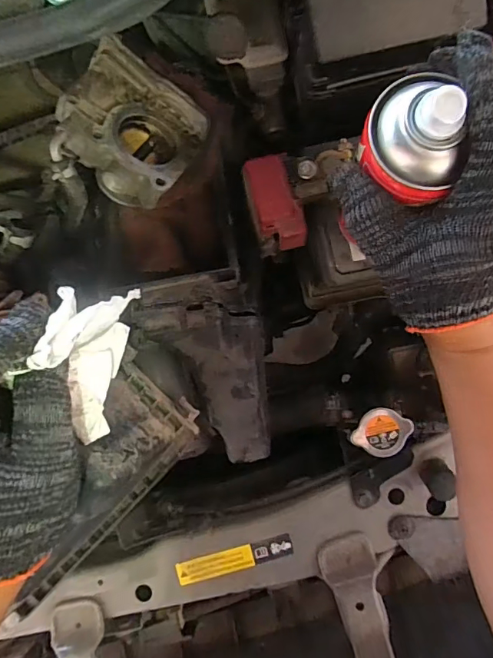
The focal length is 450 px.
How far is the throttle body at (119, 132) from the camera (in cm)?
41.6
